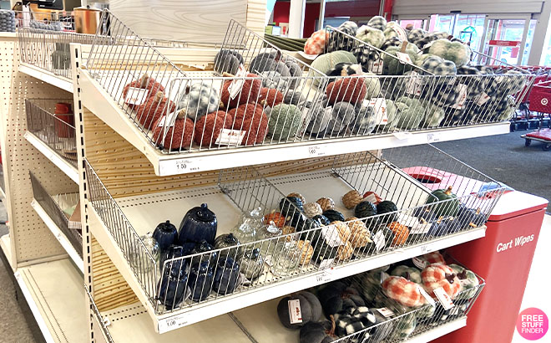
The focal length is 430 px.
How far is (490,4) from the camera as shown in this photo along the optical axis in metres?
9.38

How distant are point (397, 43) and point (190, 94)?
988 mm

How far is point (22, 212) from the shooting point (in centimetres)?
231

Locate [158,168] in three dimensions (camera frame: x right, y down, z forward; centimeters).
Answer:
(-26, -1, 94)

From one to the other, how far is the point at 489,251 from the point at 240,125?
1.33 m

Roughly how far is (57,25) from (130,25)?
2.16 ft

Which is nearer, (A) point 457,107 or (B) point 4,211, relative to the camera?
(A) point 457,107

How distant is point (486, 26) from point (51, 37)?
9.96 metres

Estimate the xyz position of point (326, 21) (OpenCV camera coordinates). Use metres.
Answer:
(1.67, -4.97, 14.29)

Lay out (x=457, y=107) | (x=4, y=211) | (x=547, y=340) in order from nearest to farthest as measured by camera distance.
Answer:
(x=457, y=107), (x=547, y=340), (x=4, y=211)

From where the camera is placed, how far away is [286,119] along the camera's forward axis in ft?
3.79

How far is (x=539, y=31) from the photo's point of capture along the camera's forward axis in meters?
8.72

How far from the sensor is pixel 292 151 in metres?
1.16

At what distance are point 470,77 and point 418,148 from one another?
558 centimetres

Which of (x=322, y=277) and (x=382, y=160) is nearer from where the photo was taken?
(x=322, y=277)

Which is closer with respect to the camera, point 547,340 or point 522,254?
point 522,254

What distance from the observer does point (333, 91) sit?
132 centimetres

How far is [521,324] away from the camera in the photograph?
8.13 feet

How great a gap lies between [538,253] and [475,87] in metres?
2.33

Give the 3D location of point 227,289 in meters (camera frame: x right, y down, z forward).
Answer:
(-0.13, 0.31, 1.15)

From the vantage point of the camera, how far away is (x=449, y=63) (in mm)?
1500

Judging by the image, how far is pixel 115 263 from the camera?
1256mm

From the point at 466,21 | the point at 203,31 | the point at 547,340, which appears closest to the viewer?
the point at 203,31
